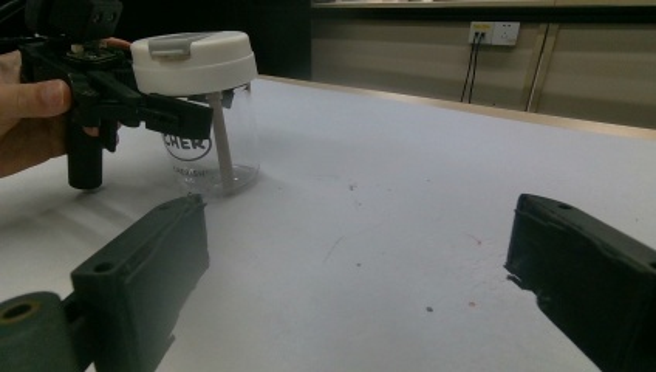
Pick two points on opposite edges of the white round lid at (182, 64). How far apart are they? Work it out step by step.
Actual span ~ 7.8 cm
Edges: (133, 70), (253, 56)
Span in pixels = sqrt((253 - 133)**2 + (70 - 56)**2) = 121 px
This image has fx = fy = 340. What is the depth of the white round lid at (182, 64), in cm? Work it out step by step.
Distance from the camera = focal length * actual span / span in pixels = 340 * 7.8 / 121 = 21.9 cm
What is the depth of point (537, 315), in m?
0.16
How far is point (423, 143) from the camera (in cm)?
33.8
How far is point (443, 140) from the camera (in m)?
0.34
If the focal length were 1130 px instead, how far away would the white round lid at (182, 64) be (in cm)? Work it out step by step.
Distance from the camera = focal length * actual span / span in pixels = 1130 * 7.8 / 121 = 72.8 cm
